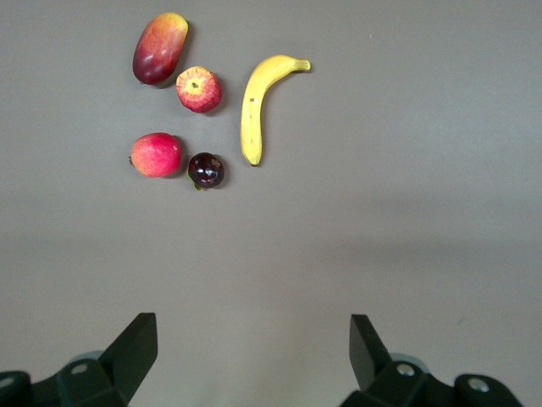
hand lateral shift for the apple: 10.5 cm left
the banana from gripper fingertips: 43.2 cm
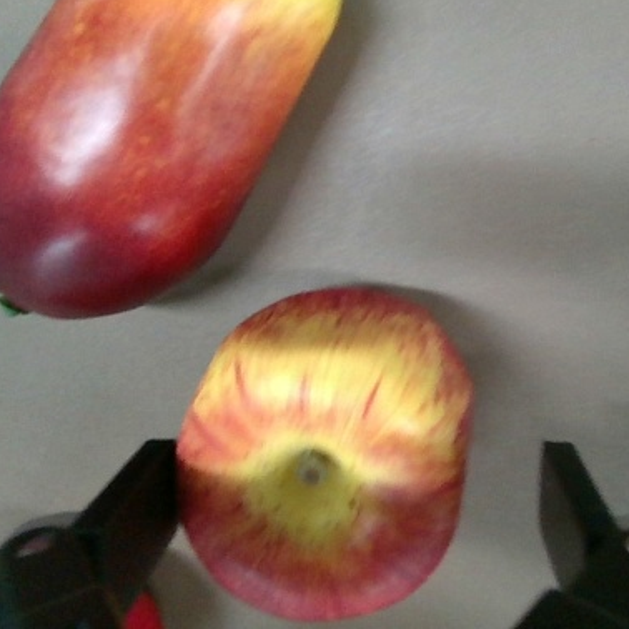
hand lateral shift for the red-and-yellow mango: 4.8 cm left
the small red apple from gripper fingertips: 3.8 cm
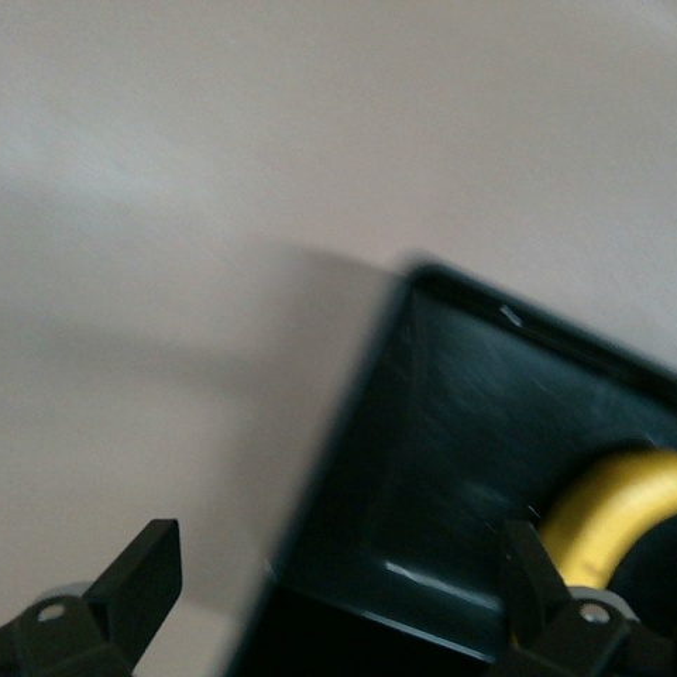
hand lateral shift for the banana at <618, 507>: 15.6 cm right
